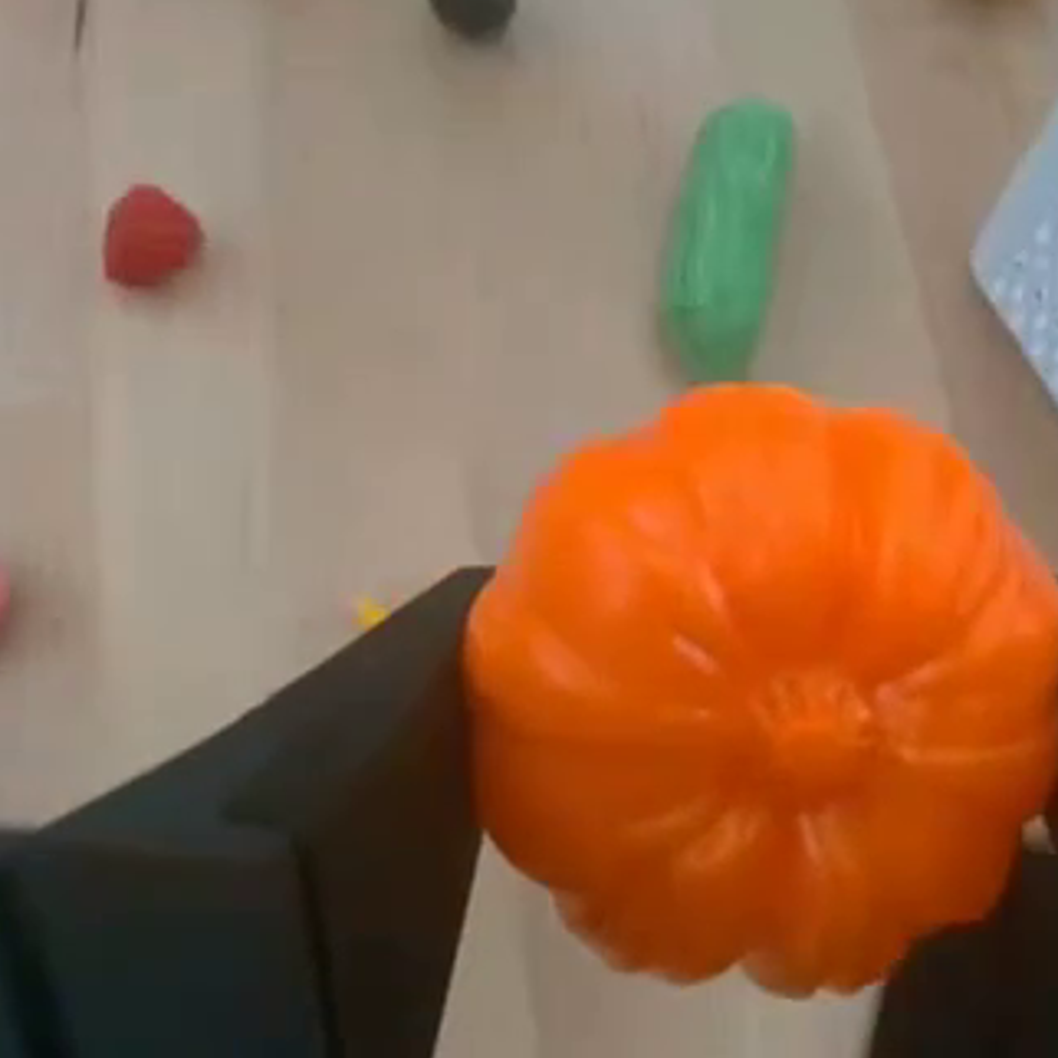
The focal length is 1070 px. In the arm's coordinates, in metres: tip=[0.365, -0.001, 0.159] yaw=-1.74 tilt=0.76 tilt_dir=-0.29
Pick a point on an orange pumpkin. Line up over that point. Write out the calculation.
Orange pumpkin: at (767, 675)
Going straight down, the gripper lands at: (753, 648)
Gap right in the picture ≈ -0.004 m
Gap up in the picture ≈ -0.008 m
Picture right, in the arm's axes = (cos(yaw), sin(yaw)) = (cos(-1.74), sin(-1.74)) = (-0.168, -0.986)
Picture up, in the arm's axes = (-sin(yaw), cos(yaw)) = (0.986, -0.168)
Move = gap right × picture right + gap up × picture up = -0.004 × (-0.168, -0.986) + (-0.008) × (0.986, -0.168) = (-0.007, 0.005) m
Goal = tip + move = (0.365, -0.001) + (-0.007, 0.005) = (0.358, 0.004) m
Distance to move = √((-0.007)² + 0.005²) = 0.009 m
Lined up already (within 0.02 m)? 0.009 < 0.02, so yes
